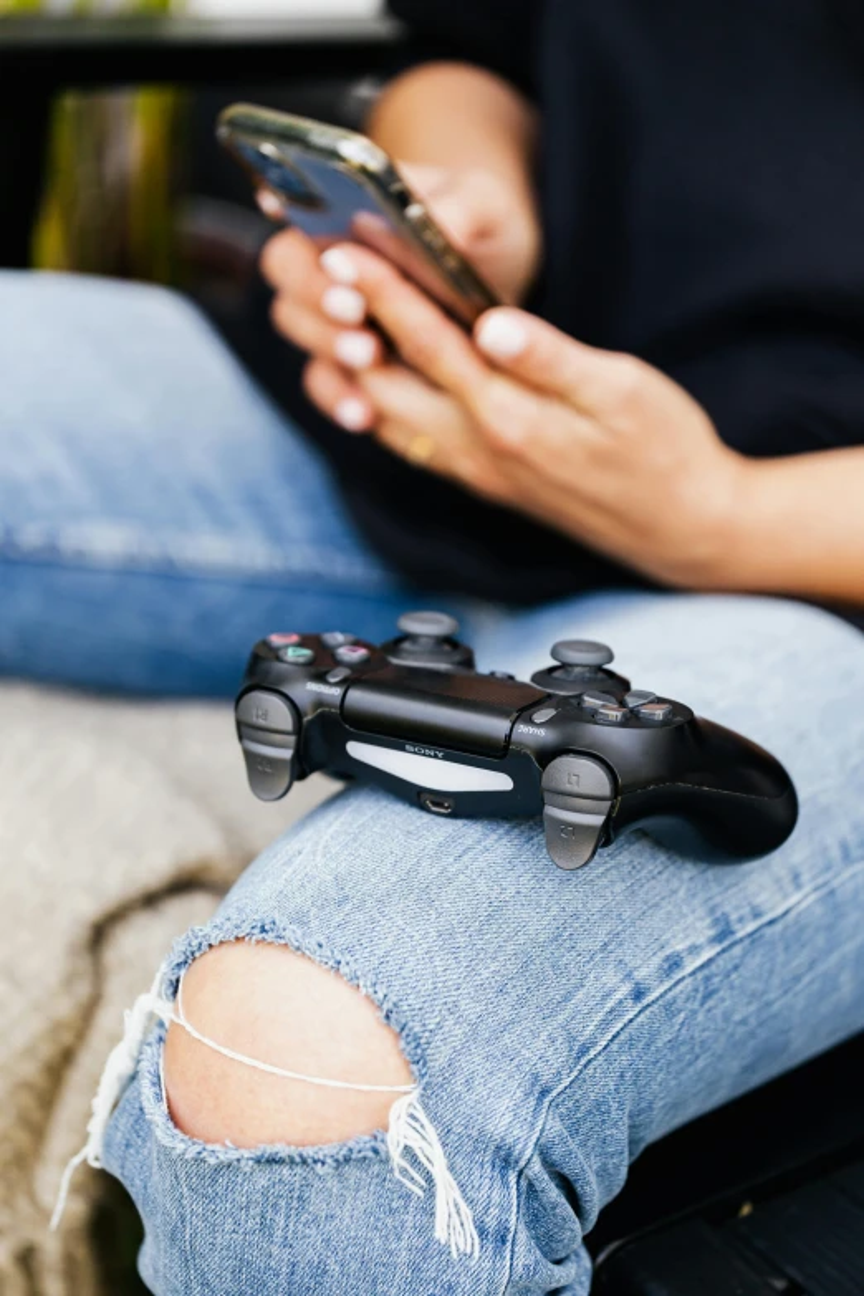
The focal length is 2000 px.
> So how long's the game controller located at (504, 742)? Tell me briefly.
Maybe 162 mm.
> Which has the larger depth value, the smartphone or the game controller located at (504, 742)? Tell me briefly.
The smartphone is further.
